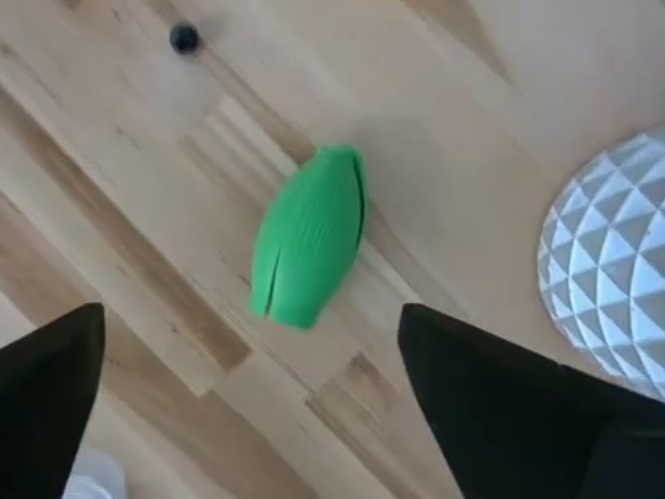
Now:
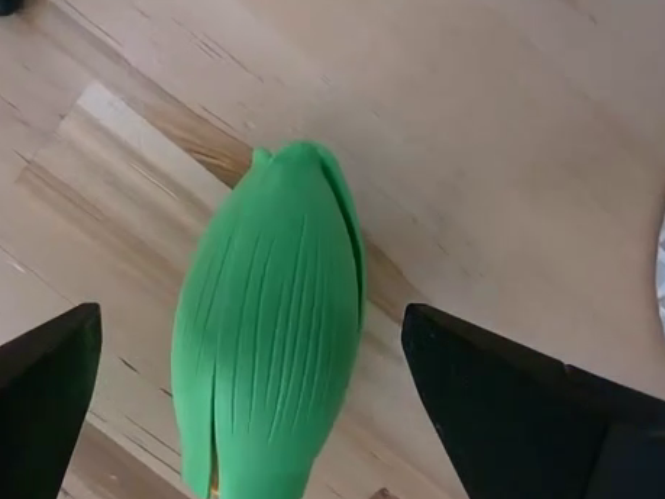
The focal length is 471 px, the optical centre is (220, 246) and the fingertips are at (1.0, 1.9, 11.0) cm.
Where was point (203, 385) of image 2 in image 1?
[272, 254]
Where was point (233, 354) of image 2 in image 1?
[291, 243]
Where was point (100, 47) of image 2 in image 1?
[235, 77]
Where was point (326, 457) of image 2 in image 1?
[326, 327]
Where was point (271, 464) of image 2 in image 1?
[300, 297]
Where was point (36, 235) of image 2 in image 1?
[183, 177]
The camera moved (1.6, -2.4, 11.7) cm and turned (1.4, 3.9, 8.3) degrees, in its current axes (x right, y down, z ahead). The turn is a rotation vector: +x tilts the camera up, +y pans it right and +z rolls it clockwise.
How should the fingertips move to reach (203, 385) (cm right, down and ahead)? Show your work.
Match in image 1: (272, 254)
Lens distortion: small
Without the rotation = (272, 254) rotated by (-1.4, -3.9, -8.3) degrees = (241, 260)
Disparity in y = 260 − 385 = -125 px
Pixels from centre = 260 − 246 = 14 px
Depth = (focal length × move down − pixels from centre × move ahead) ÷ disparity = (471 × (-2.4) − 14 × 11.7) ÷ (-125) = (-1130.4 − 163.8) ÷ (-125) = -1294.2 ÷ (-125) = 10.4 cm
Right of the camera = (x − centre x) × depth ÷ focal length = (203 − 220) × 10.4 ÷ 471 = -0.4 cm
Down from the camera = (y − centre y) × depth ÷ focal length = (385 − 246) × 10.4 ÷ 471 = 3.1 cm
From the fingertips = (right, down, depth) − fingertips = (-0.4, 3.1, 10.4) − (1.0, 1.9, 11.0) = (-1.4, 1.2, -0.6) cm
Between the fingers? yes
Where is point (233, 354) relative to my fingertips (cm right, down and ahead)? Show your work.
Match in image 1: (291, 243)
Lens distortion: small
Without the rotation = (291, 243) rotated by (-1.4, -3.9, -8.3) degrees = (258, 247)
Disparity in y = 247 − 354 = -107 px
Pixels from centre = 247 − 246 = 1 px
Depth = (focal length × move down − pixels from centre × move ahead) ÷ disparity = (471 × (-2.4) − 1 × 11.7) ÷ (-107) = (-1130.4 − 11.7) ÷ (-107) = -1142.1 ÷ (-107) = 10.7 cm
Right of the camera = (x − centre x) × depth ÷ focal length = (233 − 220) × 10.7 ÷ 471 = 0.3 cm
Down from the camera = (y − centre y) × depth ÷ focal length = (354 − 246) × 10.7 ÷ 471 = 2.5 cm
From the fingertips = (right, down, depth) − fingertips = (0.3, 2.5, 10.7) − (1.0, 1.9, 11.0) = (-0.7, 0.6, -0.3) cm
Between the fingers? yes
